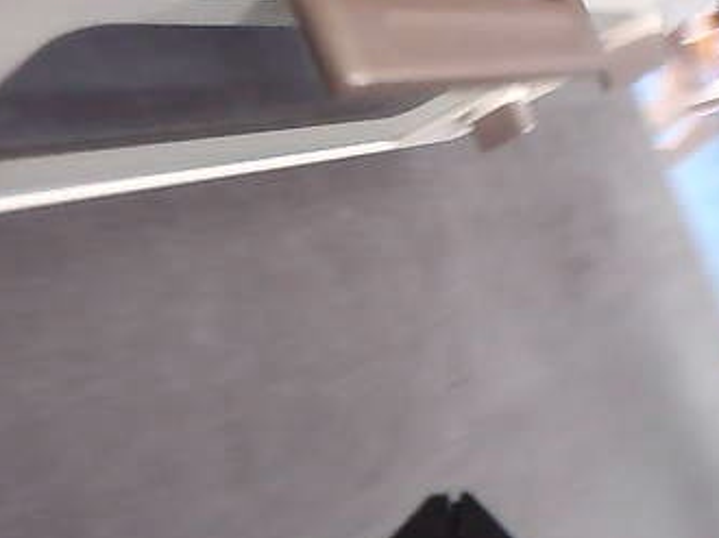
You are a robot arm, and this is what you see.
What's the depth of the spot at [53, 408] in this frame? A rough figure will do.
About 36 centimeters.

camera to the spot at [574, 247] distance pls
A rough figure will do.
About 66 centimeters from the camera.

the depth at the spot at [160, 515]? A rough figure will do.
Roughly 37 centimeters.

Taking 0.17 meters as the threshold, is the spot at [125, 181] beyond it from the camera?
yes

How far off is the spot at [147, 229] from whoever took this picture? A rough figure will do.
It's roughly 41 centimeters from the lens.

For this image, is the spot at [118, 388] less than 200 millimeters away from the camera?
no

